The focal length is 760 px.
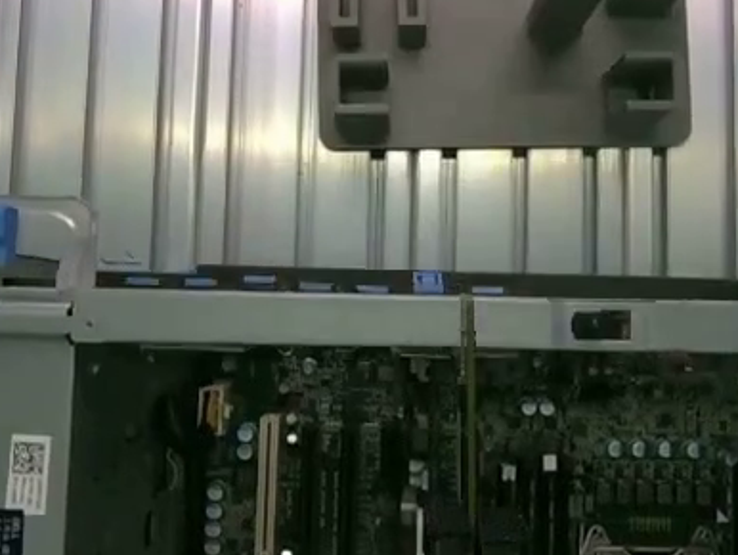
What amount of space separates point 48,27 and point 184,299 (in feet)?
0.866

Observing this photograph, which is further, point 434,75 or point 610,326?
point 434,75

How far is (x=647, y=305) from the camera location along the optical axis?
0.244 m

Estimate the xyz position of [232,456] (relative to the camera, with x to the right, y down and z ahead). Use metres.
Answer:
(-0.069, 0.091, 0.396)

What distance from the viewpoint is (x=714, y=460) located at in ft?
1.270

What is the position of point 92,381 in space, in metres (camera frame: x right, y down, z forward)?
(-0.095, 0.036, 0.271)

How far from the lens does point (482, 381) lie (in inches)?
15.54

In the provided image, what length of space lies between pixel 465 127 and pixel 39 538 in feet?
0.923

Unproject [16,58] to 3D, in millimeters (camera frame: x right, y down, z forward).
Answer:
(-197, -123, 432)

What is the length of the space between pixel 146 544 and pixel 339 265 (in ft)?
0.548

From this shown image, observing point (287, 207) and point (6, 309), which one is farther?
point (287, 207)

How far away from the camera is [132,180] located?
1.400ft

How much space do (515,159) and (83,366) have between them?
25.4cm

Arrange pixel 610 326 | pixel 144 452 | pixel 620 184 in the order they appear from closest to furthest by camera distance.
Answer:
1. pixel 610 326
2. pixel 144 452
3. pixel 620 184

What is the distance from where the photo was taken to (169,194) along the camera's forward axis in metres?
0.425

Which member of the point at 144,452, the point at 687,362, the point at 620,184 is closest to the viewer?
the point at 144,452

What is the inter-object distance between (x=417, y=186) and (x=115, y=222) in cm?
16.7

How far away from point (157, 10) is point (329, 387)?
0.232m

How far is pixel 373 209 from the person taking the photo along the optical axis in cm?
42.0

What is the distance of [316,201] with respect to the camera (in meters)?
0.422

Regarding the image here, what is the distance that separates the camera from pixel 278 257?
16.56 inches

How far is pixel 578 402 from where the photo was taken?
1.285 ft

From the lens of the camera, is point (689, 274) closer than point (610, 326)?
No
